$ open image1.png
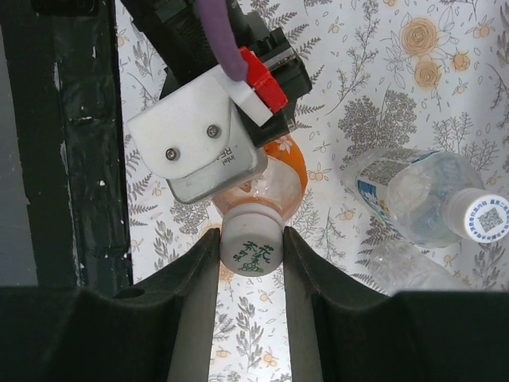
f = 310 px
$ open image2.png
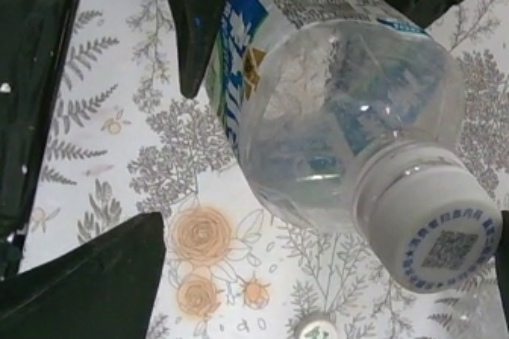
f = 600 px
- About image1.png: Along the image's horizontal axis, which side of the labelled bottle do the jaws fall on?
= left
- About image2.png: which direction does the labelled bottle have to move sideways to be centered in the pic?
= left
